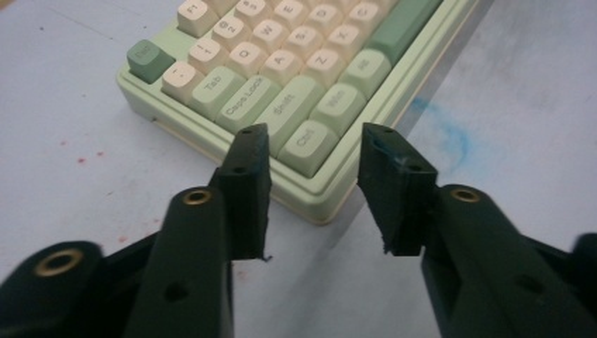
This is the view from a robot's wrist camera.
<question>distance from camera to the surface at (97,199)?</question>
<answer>From where the picture was taken, the surface at (97,199) is about 16.7 cm away.</answer>
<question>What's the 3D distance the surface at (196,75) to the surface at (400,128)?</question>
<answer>The real-world distance between the surface at (196,75) and the surface at (400,128) is approximately 10.6 cm.</answer>
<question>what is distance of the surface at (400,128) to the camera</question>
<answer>The distance from the camera to the surface at (400,128) is 15.5 cm.</answer>
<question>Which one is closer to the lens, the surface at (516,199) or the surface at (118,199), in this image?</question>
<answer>The nearer to the camera, of the surface at (516,199) and the surface at (118,199), is the surface at (516,199).</answer>
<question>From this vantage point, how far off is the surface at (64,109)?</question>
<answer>The surface at (64,109) lies at roughly 20.8 cm from the camera.</answer>
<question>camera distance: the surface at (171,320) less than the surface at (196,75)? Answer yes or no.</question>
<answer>yes</answer>
